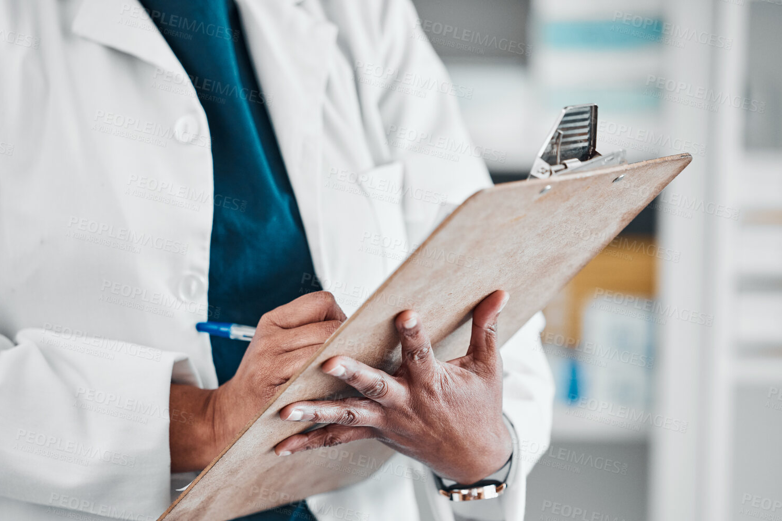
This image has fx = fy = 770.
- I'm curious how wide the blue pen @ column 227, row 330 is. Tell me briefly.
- About 0.3 inches, judging by the image.
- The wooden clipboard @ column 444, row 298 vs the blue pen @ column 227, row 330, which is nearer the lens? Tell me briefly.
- The closer one is the wooden clipboard.
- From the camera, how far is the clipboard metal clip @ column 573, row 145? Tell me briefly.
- It's 14.5 inches away.
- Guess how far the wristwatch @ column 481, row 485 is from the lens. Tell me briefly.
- The depth is 19.6 inches.
